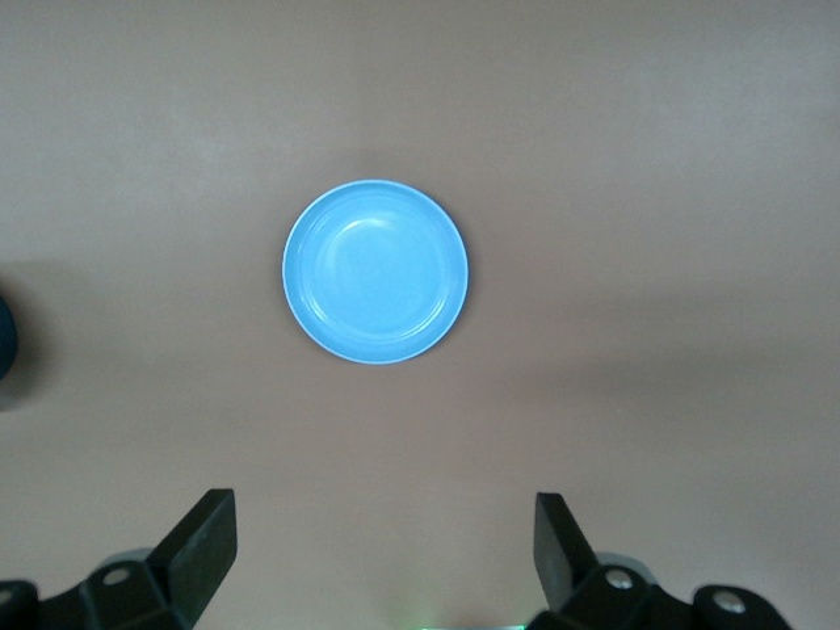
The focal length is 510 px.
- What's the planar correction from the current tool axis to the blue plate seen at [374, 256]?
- Left by 1.5 in / up by 3.1 in
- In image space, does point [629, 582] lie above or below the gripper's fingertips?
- Below
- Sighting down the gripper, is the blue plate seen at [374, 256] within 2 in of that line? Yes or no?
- No
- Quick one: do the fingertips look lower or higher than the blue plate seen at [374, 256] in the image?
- Lower
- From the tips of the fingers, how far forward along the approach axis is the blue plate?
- 15.9 in
